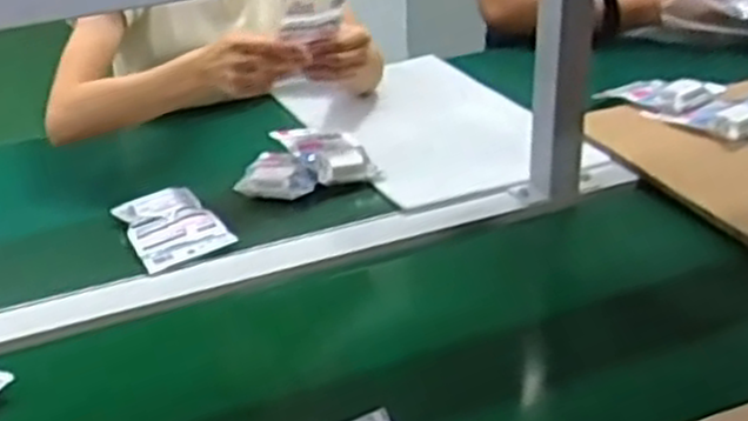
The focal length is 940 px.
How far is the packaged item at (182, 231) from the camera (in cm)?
101.1
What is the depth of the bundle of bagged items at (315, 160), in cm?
112.0
